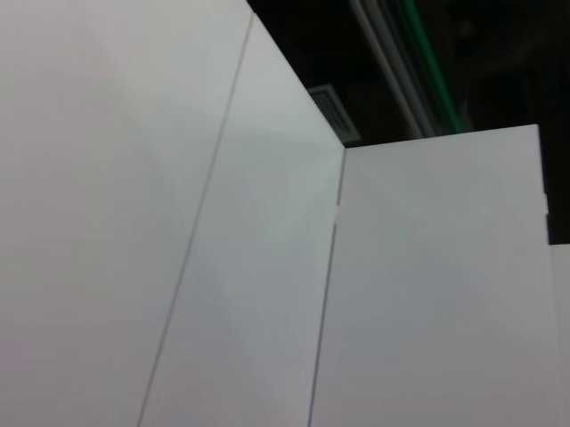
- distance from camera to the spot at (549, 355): 87.7 centimeters
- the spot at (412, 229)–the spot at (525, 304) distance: 25.5 centimeters
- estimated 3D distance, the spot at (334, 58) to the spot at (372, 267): 241.6 centimeters
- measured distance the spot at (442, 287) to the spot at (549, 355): 20.9 centimeters
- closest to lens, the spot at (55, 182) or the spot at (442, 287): The spot at (55, 182)
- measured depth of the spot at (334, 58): 326.6 centimeters
